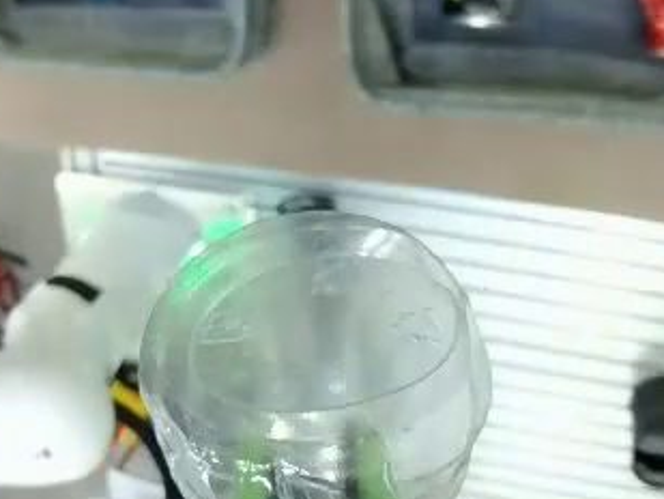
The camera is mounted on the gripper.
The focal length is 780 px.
is the spot at (508, 26) nearer to camera compared to the spot at (619, 446)
True or false? -> True
For this image, determine the depth of the spot at (69, 110). Report lengths in inches. -> 27.2in
Looking at this photo, what's the depth of the spot at (347, 100)? Report lengths in inches. -> 24.3in
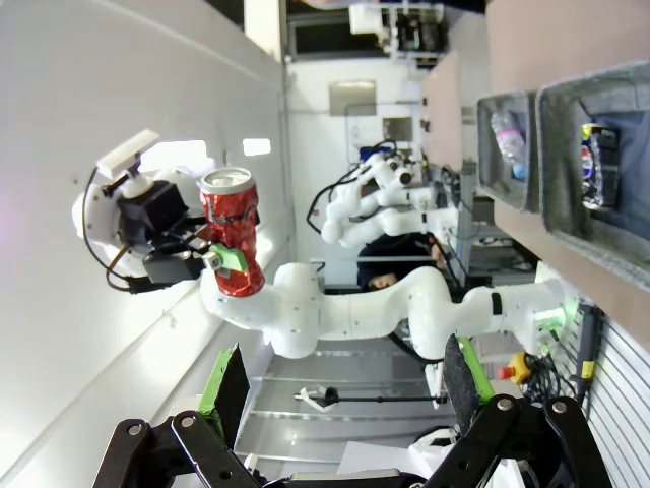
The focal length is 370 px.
is the spot at (546, 55) nearer to camera compared to the spot at (85, 76)
True or false? -> True
For this image, determine the depth of the spot at (554, 249). Report lengths in inches. -> 23.4in
Looking at this photo, what's the depth of the spot at (194, 139)? Report lengths in inches. -> 112.6in
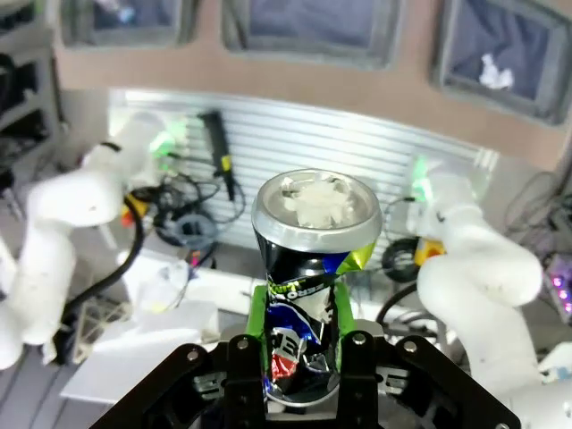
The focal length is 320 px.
is the spot at (274, 222) nearer to camera compared to the spot at (531, 334)
True or false? -> True
For this image, determine the depth of the spot at (467, 213). Report lengths in inches. -> 24.1in
Looking at this photo, what's the depth of the spot at (168, 409)? Report lengths in inches. -> 3.4in
